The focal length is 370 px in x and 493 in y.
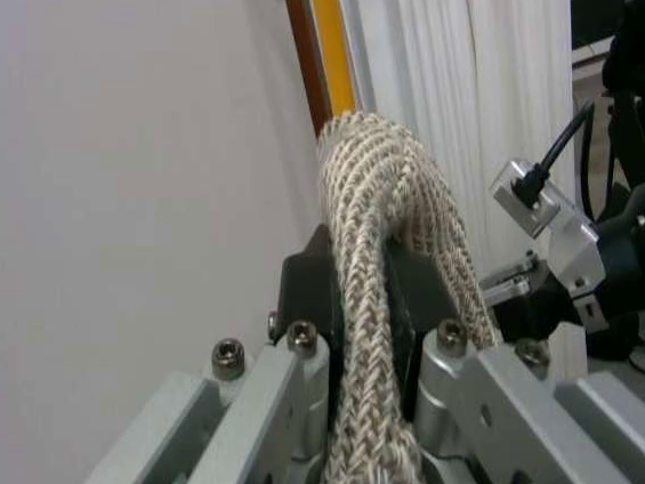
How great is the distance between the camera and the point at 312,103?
2.926ft

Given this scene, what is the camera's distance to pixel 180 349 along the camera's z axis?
0.621 m

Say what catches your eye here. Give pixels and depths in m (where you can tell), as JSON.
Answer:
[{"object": "yellow hanger", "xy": [330, 37]}, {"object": "cardigan", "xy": [386, 184], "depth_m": 0.127}]

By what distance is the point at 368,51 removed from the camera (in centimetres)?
104.1

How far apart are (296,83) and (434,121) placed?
1.267 ft

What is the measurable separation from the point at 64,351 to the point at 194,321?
202 millimetres

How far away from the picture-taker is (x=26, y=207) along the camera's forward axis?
1.501ft

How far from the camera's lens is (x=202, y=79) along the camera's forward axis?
2.244 feet

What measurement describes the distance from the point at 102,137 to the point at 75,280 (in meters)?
0.160

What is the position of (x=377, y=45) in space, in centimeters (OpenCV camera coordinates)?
(15.1, -40.7, 102.8)

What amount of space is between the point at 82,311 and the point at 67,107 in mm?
212

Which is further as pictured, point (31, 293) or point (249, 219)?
point (249, 219)

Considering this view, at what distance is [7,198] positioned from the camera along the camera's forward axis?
44.1cm

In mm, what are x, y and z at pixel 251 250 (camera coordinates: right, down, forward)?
(-148, 14, 763)

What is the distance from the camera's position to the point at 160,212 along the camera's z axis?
0.606 metres

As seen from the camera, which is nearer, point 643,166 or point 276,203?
point 276,203

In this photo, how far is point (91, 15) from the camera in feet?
1.733

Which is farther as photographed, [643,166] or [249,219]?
[643,166]
